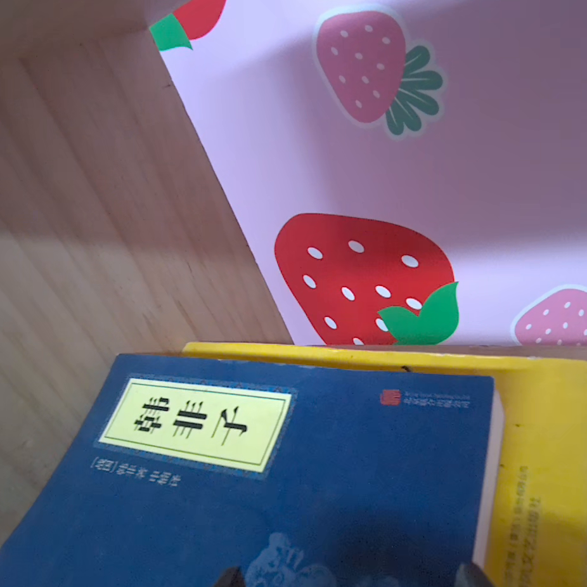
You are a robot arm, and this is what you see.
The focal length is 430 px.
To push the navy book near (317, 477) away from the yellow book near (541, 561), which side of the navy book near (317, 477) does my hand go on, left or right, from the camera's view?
Right
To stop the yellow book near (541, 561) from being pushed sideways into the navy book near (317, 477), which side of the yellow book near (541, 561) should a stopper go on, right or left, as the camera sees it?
Left
